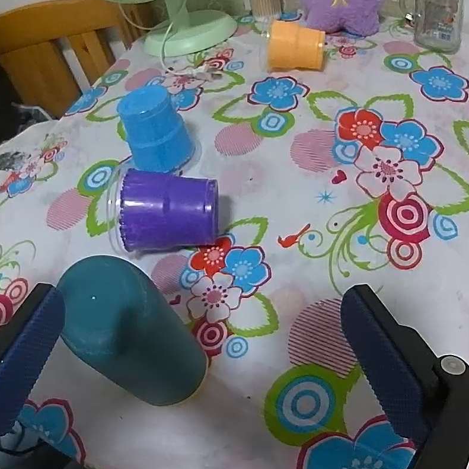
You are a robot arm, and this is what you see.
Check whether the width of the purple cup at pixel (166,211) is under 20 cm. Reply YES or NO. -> YES
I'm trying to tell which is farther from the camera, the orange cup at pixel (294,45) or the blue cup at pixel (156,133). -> The orange cup
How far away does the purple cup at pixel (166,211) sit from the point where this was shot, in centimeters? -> 27.3 cm
